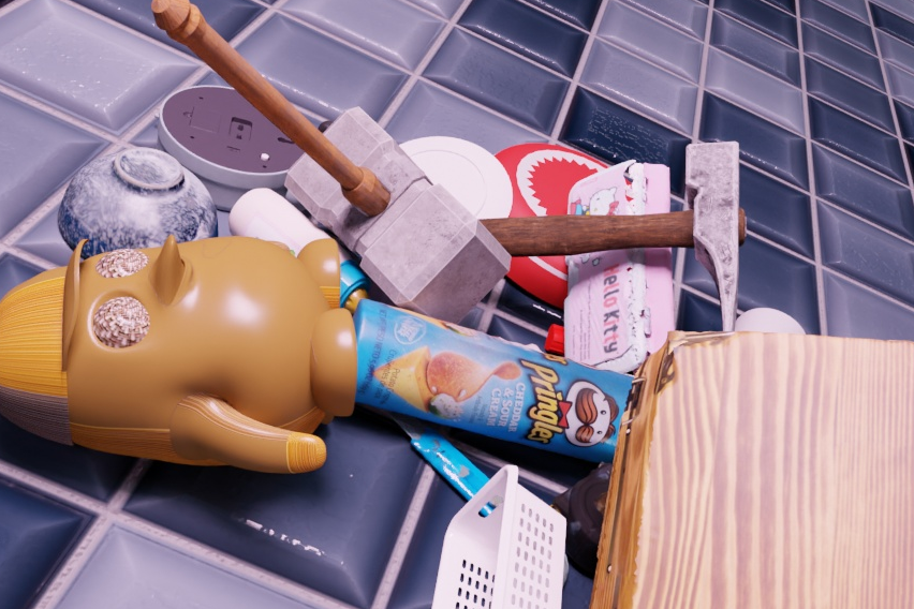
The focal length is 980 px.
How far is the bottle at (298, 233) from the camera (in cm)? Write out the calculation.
Opposite edges: (235, 202), (367, 291)
Actual span across the line of sight ≈ 12.1 cm
Apparent span = √((367 - 235)² + (291 - 202)²) = 159 px
Distance from the camera = focal length · actual span / apparent span = 980 · 12.1 / 159 = 74.6 cm
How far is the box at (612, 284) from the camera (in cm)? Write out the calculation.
Opposite edges: (620, 162), (620, 373)
Actual span across the line of sight ≈ 17.6 cm
Apparent span = 373 - 162 = 211 px
Distance from the camera = focal length · actual span / apparent span = 980 · 17.6 / 211 = 81.7 cm
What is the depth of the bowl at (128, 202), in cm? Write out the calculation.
Opposite edges: (57, 225), (213, 200)
Actual span across the line of sight ≈ 11.7 cm
Apparent span = √((213 - 57)² + (225 - 200)²) = 158 px
Distance from the camera = focal length · actual span / apparent span = 980 · 11.7 / 158 = 72.6 cm
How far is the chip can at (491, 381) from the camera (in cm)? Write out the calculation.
Opposite edges: (356, 349), (623, 422)
Actual span across the line of sight ≈ 20.0 cm
Apparent span = √((623 - 356)² + (422 - 349)²) = 277 px
Distance from the camera = focal length · actual span / apparent span = 980 · 20.0 / 277 = 70.8 cm
